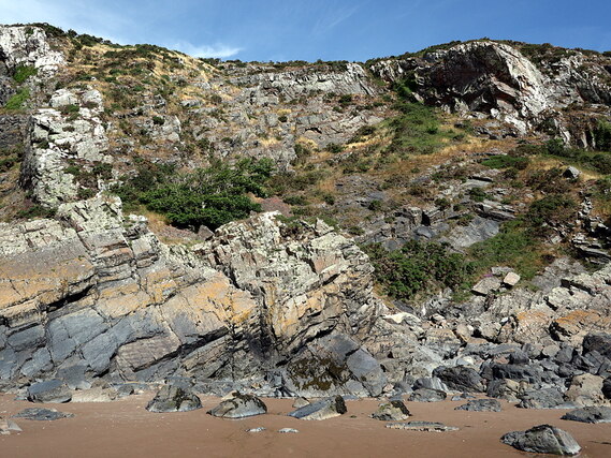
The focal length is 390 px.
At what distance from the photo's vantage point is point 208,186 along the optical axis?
23.5 m

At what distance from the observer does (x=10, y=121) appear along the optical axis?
31676 millimetres

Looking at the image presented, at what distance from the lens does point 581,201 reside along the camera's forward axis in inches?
965

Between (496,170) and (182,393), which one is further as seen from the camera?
(496,170)

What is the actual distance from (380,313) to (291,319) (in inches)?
184

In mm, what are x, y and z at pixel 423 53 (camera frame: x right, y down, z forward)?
(15244, -22796, 50962)

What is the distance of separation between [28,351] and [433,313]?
650 inches

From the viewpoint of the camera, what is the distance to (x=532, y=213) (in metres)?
24.8

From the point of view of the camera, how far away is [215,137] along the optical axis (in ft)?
111

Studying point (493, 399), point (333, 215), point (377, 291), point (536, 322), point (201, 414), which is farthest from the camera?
point (333, 215)

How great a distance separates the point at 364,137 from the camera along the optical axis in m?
38.9

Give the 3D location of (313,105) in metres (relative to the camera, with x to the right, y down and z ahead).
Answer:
(0.81, -13.90, 43.85)

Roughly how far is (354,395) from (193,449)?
588 cm

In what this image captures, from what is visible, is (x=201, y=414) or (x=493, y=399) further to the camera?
(x=493, y=399)

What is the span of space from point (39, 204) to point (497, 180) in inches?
1160

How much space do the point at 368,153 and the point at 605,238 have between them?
60.9 ft

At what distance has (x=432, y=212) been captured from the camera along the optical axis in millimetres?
25232

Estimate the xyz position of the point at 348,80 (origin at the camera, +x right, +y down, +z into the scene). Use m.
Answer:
(5.31, -18.47, 48.71)

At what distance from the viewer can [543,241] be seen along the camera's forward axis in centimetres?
2288

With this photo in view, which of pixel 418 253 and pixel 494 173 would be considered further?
pixel 494 173

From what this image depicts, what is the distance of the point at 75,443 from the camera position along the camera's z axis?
6377 mm

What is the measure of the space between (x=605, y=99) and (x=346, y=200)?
104 feet

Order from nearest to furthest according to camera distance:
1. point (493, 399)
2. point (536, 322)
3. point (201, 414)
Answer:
point (201, 414), point (493, 399), point (536, 322)
